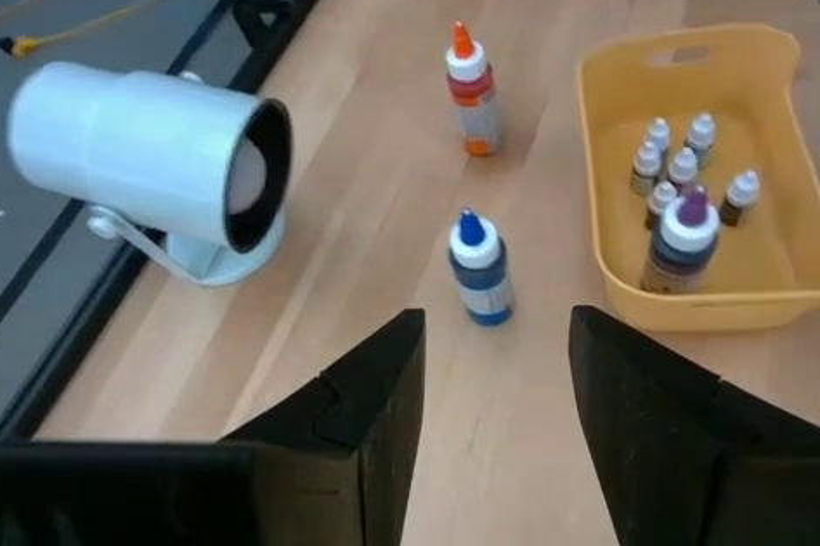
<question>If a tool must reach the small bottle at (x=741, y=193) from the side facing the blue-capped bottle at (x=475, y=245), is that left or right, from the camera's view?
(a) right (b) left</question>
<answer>(b) left</answer>
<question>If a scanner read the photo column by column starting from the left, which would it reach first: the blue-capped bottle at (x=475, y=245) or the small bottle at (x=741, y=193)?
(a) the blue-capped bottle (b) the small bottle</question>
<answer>(a) the blue-capped bottle</answer>
